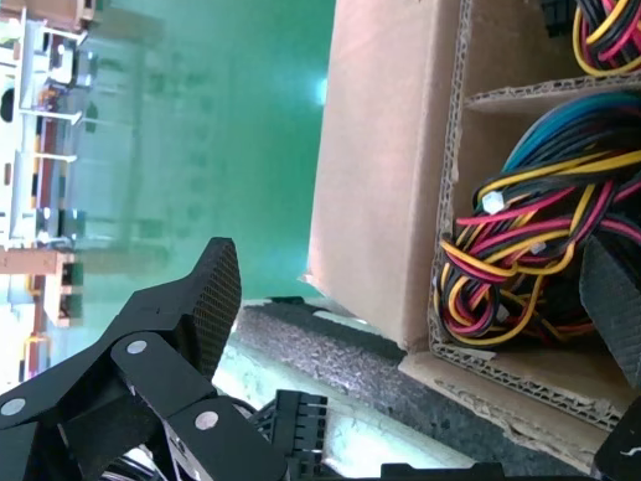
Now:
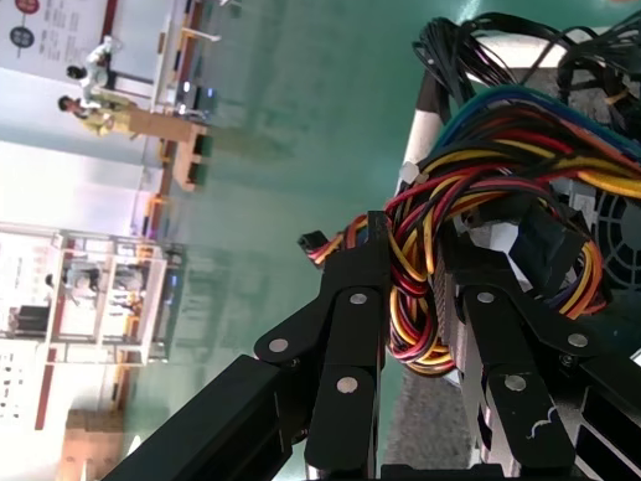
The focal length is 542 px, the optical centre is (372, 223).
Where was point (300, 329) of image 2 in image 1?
on the gripper
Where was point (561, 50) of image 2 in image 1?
hidden
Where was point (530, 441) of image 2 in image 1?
on the gripper
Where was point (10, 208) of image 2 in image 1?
out of view
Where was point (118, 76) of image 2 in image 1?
out of view
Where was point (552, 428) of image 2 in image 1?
on the gripper
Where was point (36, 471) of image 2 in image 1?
out of view
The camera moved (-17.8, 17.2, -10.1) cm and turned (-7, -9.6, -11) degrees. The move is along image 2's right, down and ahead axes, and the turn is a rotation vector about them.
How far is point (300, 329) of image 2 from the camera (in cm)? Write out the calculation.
Same point in image 1: it moves with the camera, so can't triangulate
Estimated depth ≈ 11.5 cm
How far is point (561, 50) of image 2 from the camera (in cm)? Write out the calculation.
Same point in image 1: hidden, so can't triangulate
Estimated depth ≈ 38.9 cm
